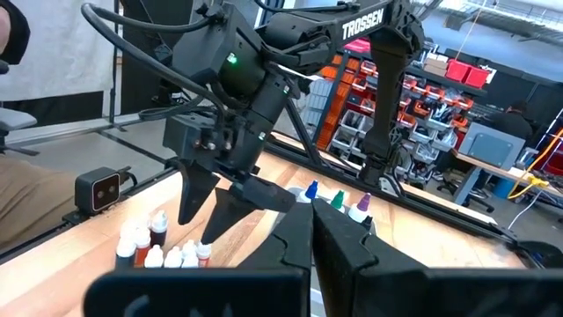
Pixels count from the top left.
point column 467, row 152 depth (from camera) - 206.8 cm
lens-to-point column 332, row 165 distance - 74.5 cm
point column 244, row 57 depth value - 26.3 cm
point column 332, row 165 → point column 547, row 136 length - 430.2 cm
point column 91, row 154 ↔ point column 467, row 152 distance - 270.4 cm
